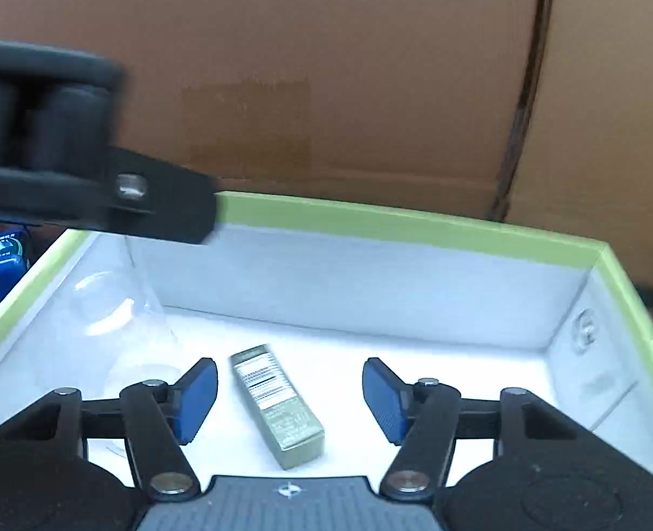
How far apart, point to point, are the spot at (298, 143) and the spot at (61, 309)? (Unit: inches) Somewhere around 6.0in.
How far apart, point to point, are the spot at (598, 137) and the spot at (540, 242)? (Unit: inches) Somewhere around 4.1in.
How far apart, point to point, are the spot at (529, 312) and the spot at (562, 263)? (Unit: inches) Somewhere around 1.4in.
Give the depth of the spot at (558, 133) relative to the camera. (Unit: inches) Around 8.3in.
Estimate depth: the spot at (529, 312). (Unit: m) 0.209m from the camera.
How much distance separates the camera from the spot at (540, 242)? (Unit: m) About 0.183m.
